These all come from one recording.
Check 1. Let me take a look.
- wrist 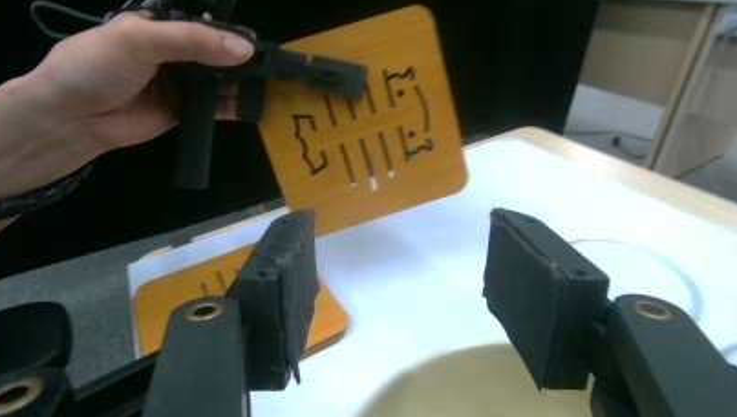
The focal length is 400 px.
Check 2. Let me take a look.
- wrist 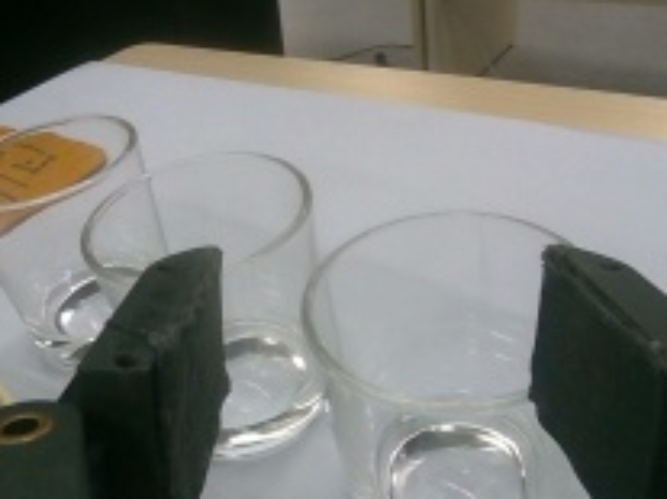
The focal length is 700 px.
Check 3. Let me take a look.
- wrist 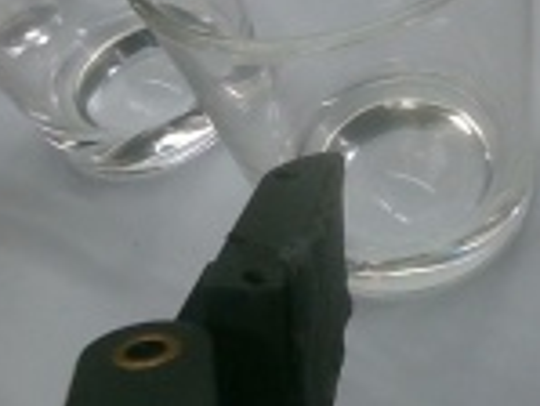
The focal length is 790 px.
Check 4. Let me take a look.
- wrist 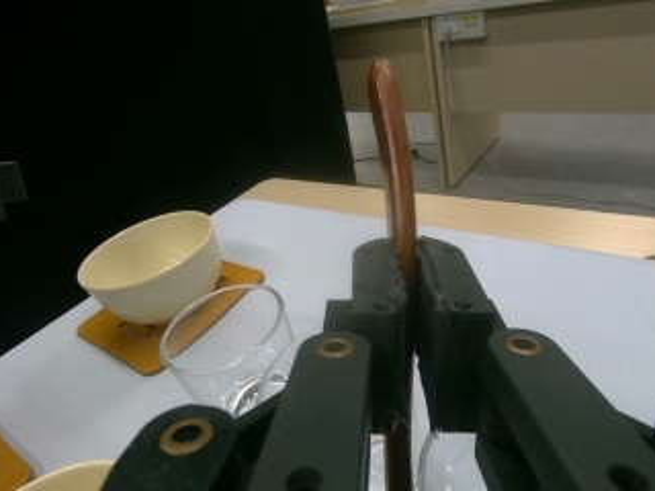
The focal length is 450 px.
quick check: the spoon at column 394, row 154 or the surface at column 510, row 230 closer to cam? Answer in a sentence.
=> Of the spoon at column 394, row 154 and the surface at column 510, row 230, nearest the camera position is the spoon at column 394, row 154.
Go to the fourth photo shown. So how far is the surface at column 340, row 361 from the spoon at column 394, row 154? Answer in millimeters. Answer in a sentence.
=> The surface at column 340, row 361 and the spoon at column 394, row 154 are 41 mm apart.
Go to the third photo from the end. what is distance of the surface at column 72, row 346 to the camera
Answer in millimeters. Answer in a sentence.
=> The distance between the camera and the surface at column 72, row 346 comes out to 282 mm.
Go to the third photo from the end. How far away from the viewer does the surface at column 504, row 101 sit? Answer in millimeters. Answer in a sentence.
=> The z-distance from the camera to the surface at column 504, row 101 is 492 mm.
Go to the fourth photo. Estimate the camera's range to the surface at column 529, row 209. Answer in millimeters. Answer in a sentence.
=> The image puts the surface at column 529, row 209 at a depth of 466 mm.
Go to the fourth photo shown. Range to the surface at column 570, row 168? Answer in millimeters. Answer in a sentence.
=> The depth of the surface at column 570, row 168 is 1803 mm.
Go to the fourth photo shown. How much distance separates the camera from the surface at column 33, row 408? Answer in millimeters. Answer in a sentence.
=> The z-distance from the camera to the surface at column 33, row 408 is 374 mm.
